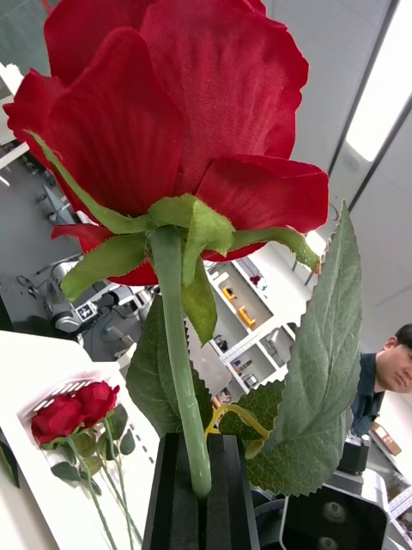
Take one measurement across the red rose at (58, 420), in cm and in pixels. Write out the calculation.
Real span: about 5.7 cm
Opposite edges: (47, 406), (69, 434)
Span in pixels = sqrt((69 - 47)^2 + (434 - 406)^2) = 36 px
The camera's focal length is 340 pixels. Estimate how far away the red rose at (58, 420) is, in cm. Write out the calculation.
Distance from the camera = focal length * real span / span in pixels = 340 * 5.7 / 36 = 53.8 cm
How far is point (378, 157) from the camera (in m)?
2.66
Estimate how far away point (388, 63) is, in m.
2.05
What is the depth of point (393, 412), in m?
4.63
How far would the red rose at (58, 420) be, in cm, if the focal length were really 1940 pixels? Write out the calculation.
Distance from the camera = focal length * real span / span in pixels = 1940 * 5.7 / 36 = 307.2 cm
